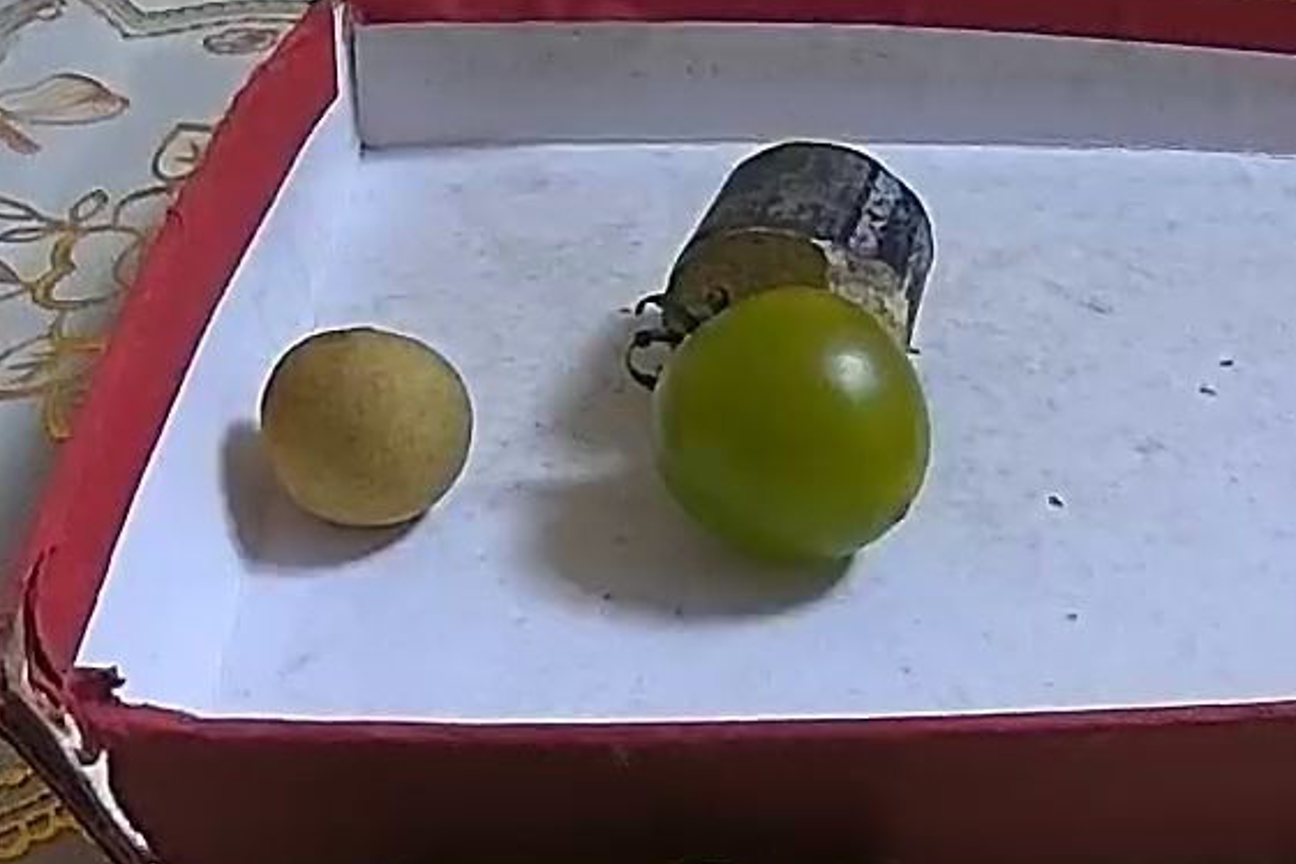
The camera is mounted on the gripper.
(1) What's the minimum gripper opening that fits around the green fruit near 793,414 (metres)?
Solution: Maybe 0.034 m.
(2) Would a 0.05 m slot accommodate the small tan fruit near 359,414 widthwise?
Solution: Yes.
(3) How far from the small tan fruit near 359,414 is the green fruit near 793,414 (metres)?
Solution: About 0.054 m.
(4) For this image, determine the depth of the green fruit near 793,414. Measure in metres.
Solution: The green fruit near 793,414 sits about 0.208 m away.
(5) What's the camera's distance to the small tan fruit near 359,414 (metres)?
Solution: It's about 0.216 m away.
